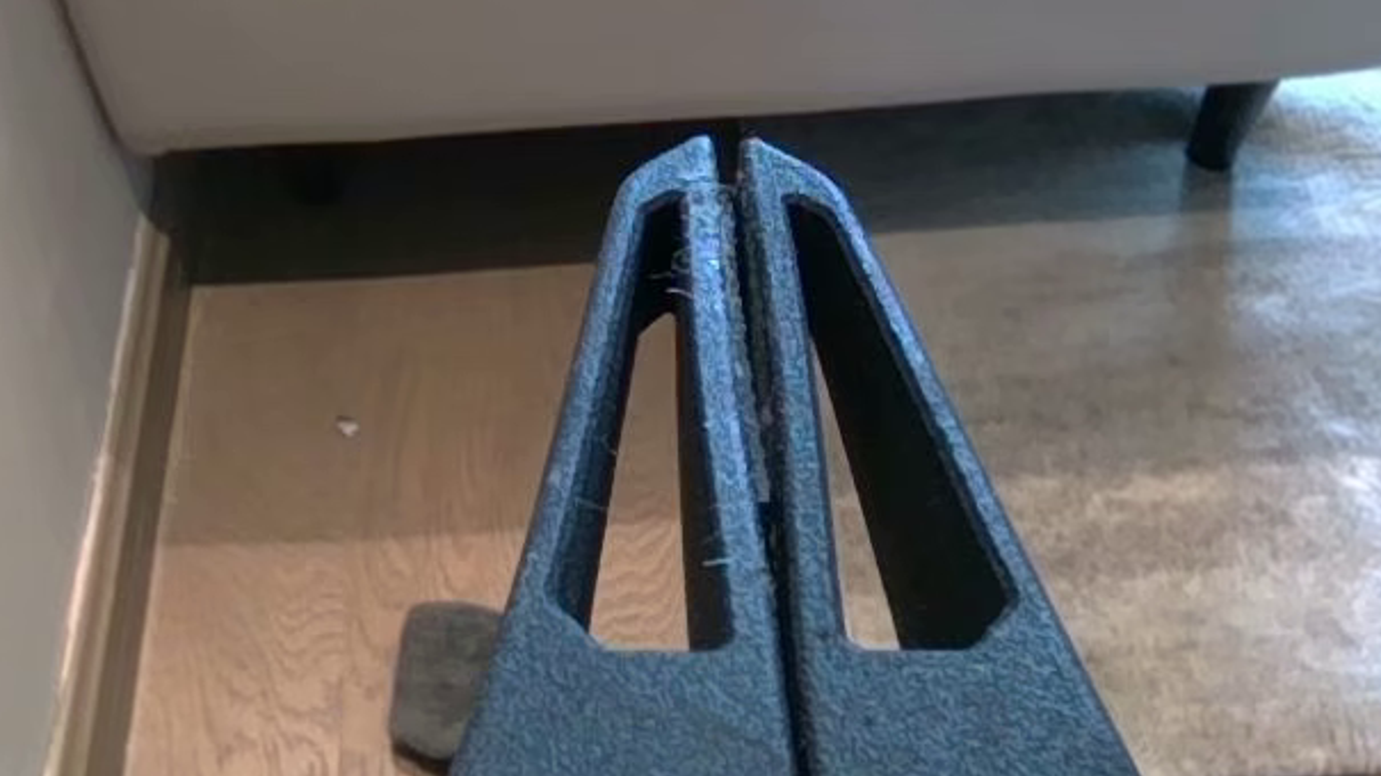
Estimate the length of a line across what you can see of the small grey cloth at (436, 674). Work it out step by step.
Physical size ≈ 8.4 cm
Edge pixels: (409, 757), (460, 603)
Apparent size = sqrt((460 - 409)^2 + (757 - 603)^2) = 162 px
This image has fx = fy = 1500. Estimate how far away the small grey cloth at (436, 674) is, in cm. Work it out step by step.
Distance from the camera = focal length * physical size / apparent size = 1500 * 8.4 / 162 = 77.8 cm
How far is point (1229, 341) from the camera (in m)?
0.978
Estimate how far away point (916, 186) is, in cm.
107.1
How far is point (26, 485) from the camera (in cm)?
73.0
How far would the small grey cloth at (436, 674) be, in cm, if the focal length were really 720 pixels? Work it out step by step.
Distance from the camera = focal length * physical size / apparent size = 720 * 8.4 / 162 = 37.3 cm
